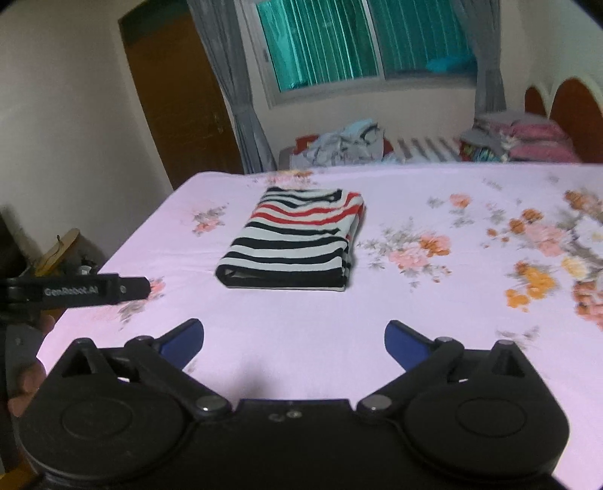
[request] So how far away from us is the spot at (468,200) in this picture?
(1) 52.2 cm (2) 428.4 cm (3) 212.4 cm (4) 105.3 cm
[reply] (1)
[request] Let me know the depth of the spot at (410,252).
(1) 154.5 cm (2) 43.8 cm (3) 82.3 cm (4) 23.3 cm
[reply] (2)
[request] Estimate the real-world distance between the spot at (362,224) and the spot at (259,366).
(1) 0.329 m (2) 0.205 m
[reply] (1)
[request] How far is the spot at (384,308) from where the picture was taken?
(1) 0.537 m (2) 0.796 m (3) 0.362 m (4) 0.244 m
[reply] (3)
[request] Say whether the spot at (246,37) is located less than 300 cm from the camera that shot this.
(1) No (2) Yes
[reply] (2)
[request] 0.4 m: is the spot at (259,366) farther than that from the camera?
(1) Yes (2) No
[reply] (2)
